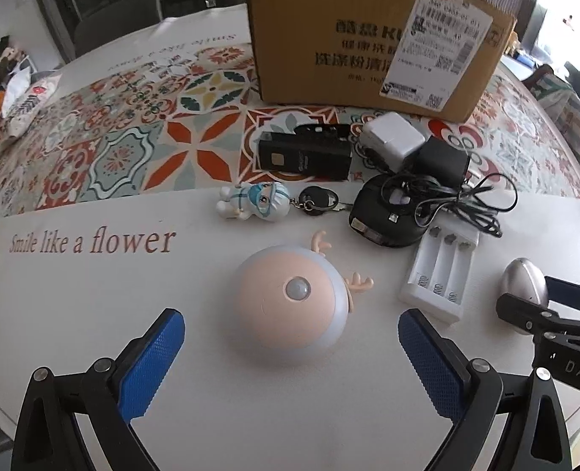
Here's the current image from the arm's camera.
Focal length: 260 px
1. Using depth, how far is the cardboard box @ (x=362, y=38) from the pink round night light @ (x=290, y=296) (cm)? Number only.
20.4
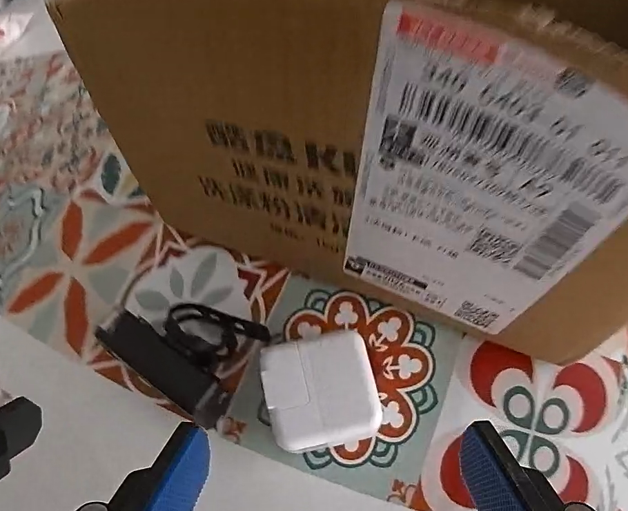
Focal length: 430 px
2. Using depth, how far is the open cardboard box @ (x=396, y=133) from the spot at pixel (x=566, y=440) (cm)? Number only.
16.0
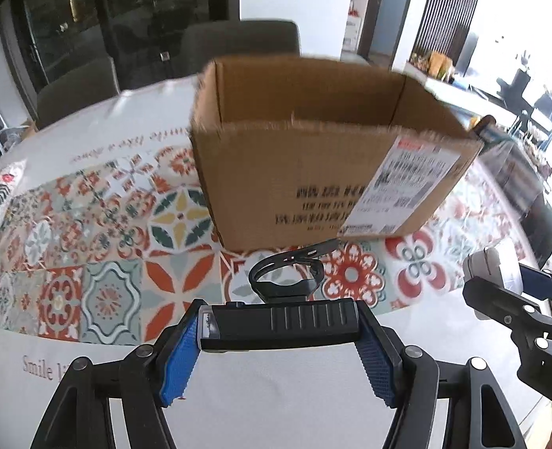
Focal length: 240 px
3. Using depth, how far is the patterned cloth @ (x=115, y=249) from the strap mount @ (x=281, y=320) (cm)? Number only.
25.5
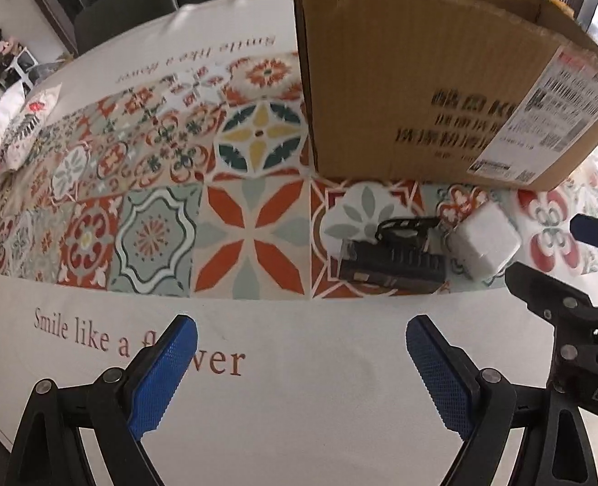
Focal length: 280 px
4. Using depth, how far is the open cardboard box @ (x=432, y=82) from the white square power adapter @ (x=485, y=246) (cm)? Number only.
11.2
